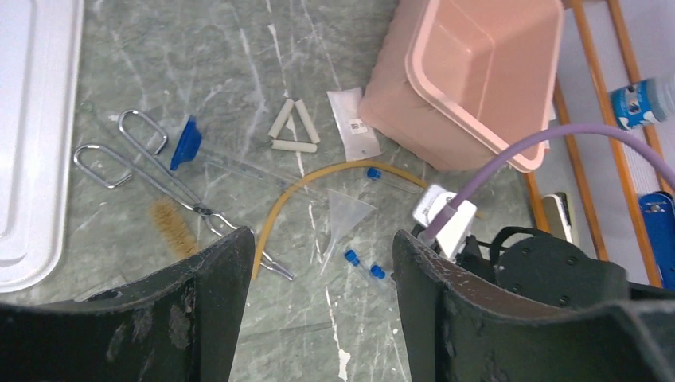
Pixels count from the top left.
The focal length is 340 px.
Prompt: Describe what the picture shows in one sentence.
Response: A black two-fingered gripper is above a grey marbled surface holding tongs, a brush, a clear funnel, tubing and other small lab-style items, with a white tray on the left and a pinkish bin at the top.

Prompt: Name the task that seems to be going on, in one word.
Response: Sorting

Prompt: Does the camera see the spot at (160,17) at a greater distance than the white tray at (32,143)?
Response: Yes.

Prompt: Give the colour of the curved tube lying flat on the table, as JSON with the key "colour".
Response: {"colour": "yellow-brown"}

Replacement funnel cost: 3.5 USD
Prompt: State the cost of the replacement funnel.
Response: The replacement funnel costs 3.5 USD.

